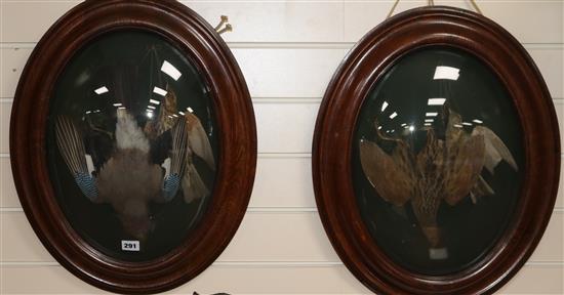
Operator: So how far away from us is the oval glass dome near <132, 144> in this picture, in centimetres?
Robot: 148.7 centimetres.
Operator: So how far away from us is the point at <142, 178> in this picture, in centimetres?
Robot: 148.8 centimetres.
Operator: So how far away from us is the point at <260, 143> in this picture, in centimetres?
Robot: 151.8 centimetres.
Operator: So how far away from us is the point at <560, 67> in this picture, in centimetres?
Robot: 151.8 centimetres.
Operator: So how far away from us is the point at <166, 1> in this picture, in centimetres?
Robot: 149.1 centimetres.
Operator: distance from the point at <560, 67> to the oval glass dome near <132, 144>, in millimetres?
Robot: 784 millimetres.
